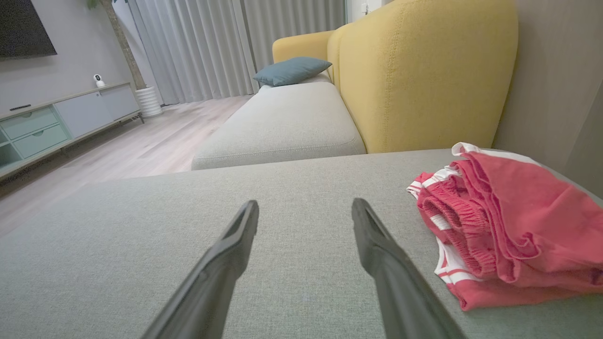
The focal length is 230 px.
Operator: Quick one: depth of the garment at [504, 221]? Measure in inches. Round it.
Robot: Looking through the camera, the garment at [504, 221] is about 7 in away.
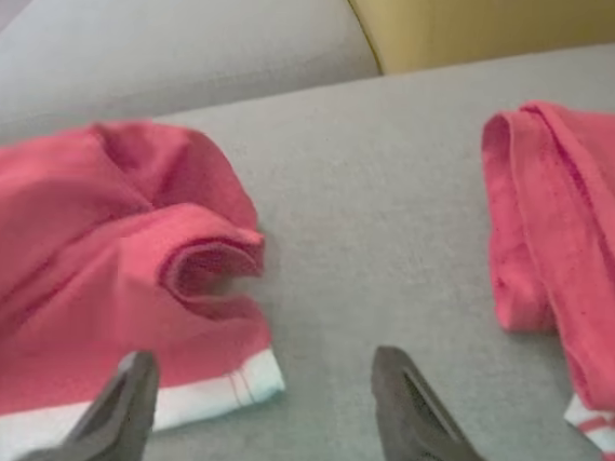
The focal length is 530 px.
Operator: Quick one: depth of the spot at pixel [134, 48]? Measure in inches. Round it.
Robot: Looking through the camera, the spot at pixel [134, 48] is about 25 in away.
